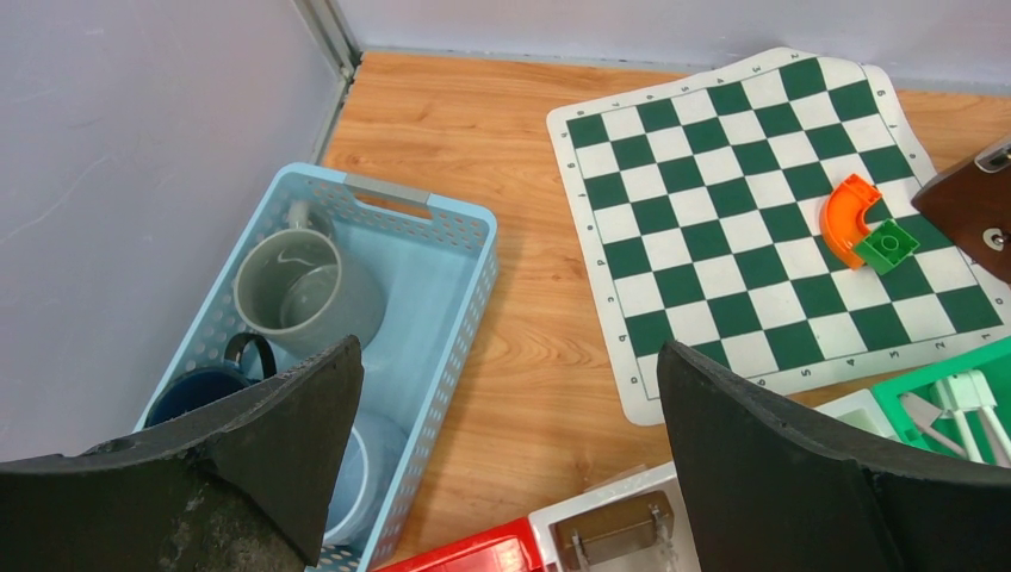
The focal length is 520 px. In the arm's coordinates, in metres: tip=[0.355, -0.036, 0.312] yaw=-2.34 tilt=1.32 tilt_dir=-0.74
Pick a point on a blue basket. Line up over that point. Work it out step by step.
Blue basket: pixel (429, 259)
Spot straight below the gripper: (554, 461)
Offset right in the picture ~ -0.113 m
Offset up in the picture ~ 0.184 m
Picture right, in the arm's axes = (cos(yaw), sin(yaw)) = (cos(-2.34), sin(-2.34)) = (-0.696, -0.718)
Picture up, in the arm's axes = (-sin(yaw), cos(yaw)) = (0.718, -0.696)
Move = offset right * picture right + offset up * picture up = -0.113 * (-0.696, -0.718) + 0.184 * (0.718, -0.696) = (0.211, -0.047) m
Target = tip + move = (0.355, -0.036) + (0.211, -0.047) = (0.566, -0.083) m
Length of the move = sqrt(0.211**2 + (-0.047)**2) = 0.216 m
Lined up before the move (within 0.02 m)? 0.216 >= 0.02, so no
